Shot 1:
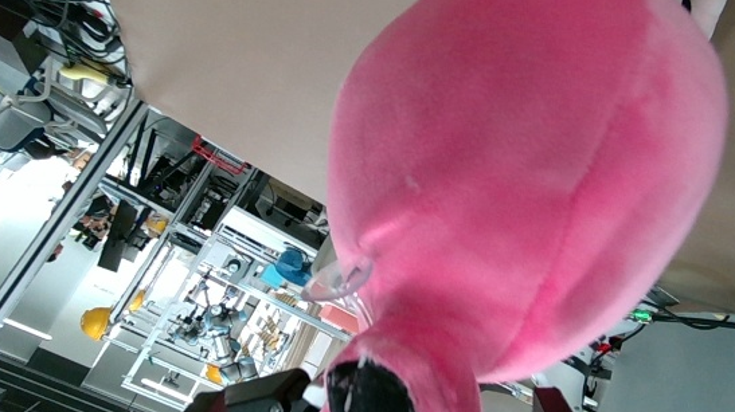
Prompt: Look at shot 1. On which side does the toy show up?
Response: right

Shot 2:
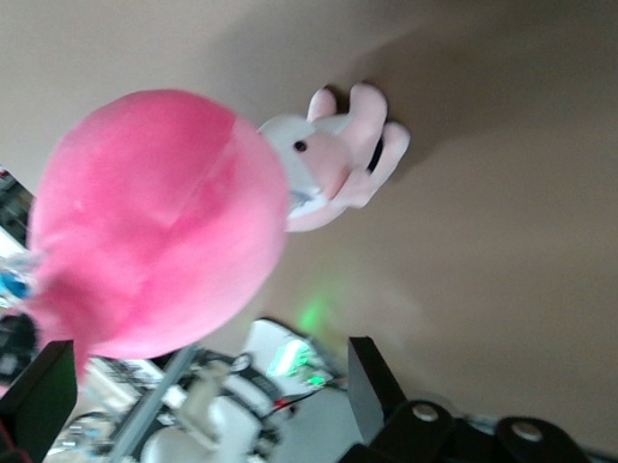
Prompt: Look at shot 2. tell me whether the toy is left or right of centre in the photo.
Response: left

